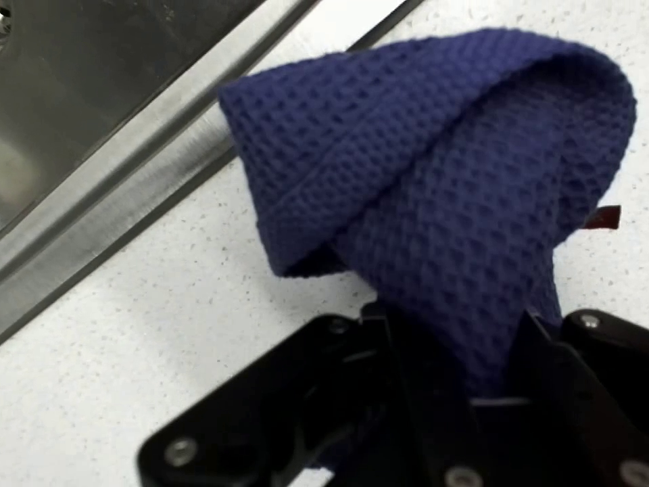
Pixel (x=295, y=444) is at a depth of 10.1 centimetres.
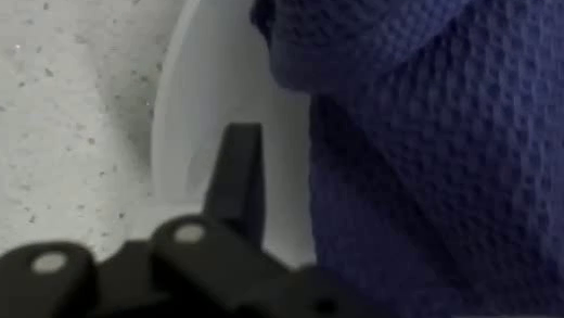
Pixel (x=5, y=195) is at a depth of 28.5 centimetres.
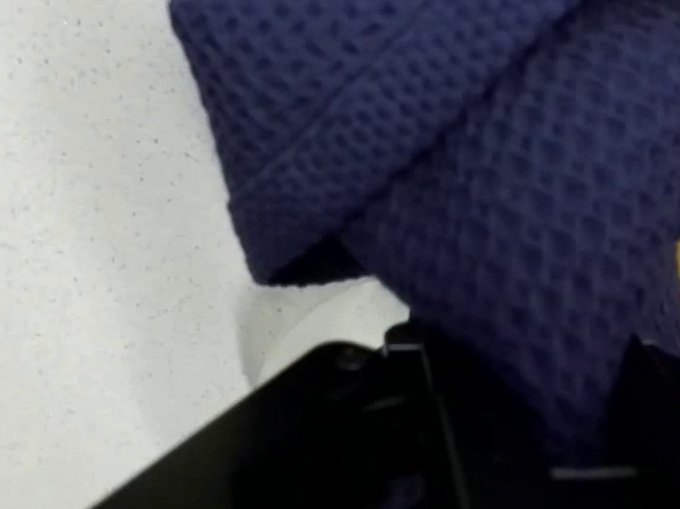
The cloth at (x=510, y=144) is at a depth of 11.6 centimetres.
